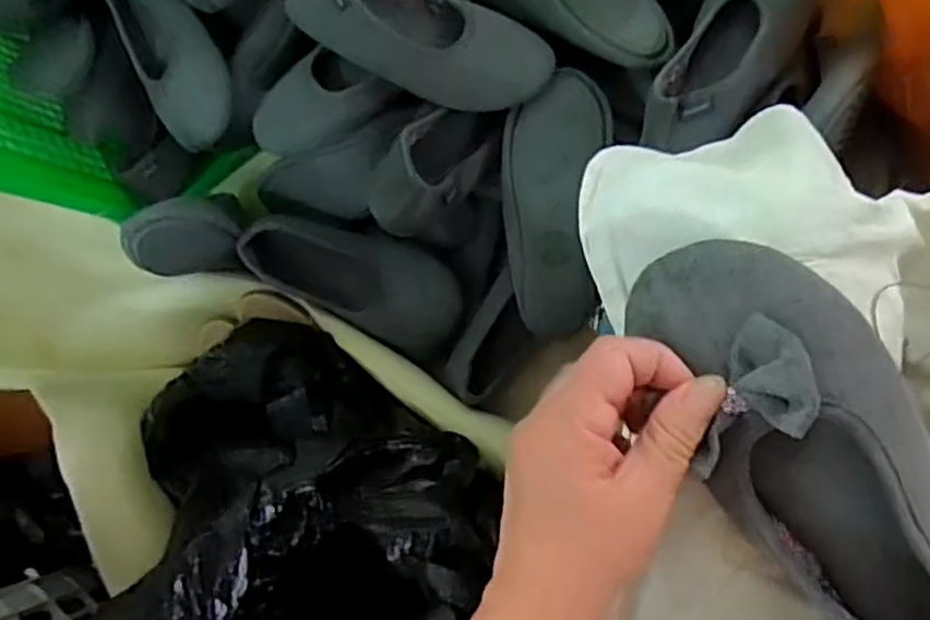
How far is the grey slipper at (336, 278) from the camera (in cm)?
77.8
